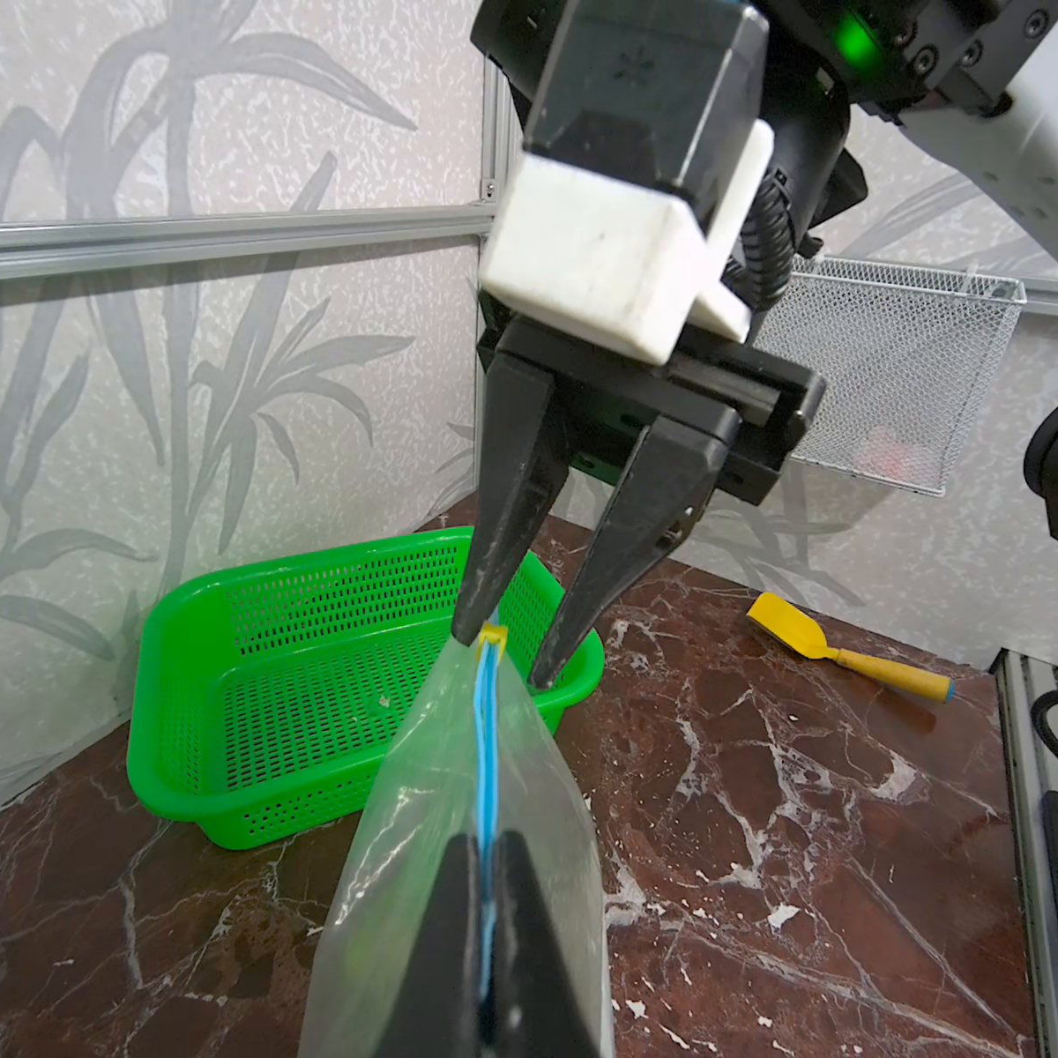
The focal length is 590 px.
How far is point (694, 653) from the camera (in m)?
0.67
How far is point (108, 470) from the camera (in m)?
0.52
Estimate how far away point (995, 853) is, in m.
0.49
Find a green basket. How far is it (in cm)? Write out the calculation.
Position in the image: (167, 658)
Edge pixels: (281, 560), (331, 819)
Span in pixels = sqrt((331 - 281)^2 + (819 - 560)^2) = 264 px
Real span ≈ 24.9 cm
Distance = focal length * real span / span in pixels = 590 * 24.9 / 264 = 55.6 cm
